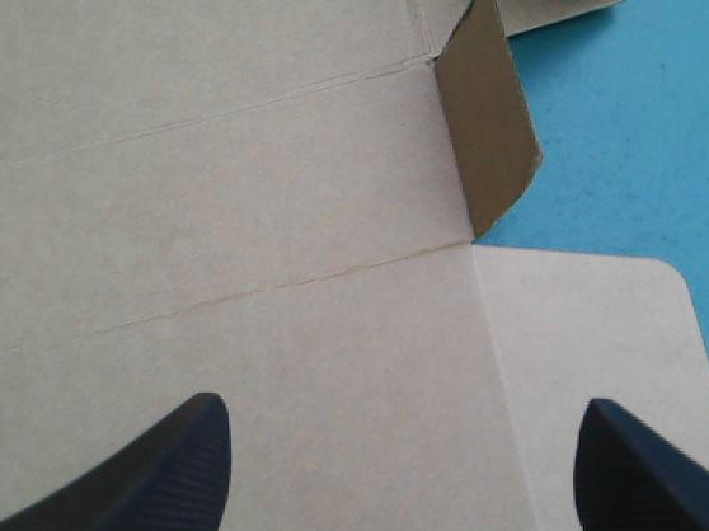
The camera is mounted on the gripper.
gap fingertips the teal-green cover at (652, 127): 26.0 cm
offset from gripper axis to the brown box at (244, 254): 8.1 cm left / 3.3 cm down
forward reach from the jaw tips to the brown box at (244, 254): 20.7 cm
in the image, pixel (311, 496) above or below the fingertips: below
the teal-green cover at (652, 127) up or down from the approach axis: up
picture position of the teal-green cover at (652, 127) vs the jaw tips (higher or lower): higher
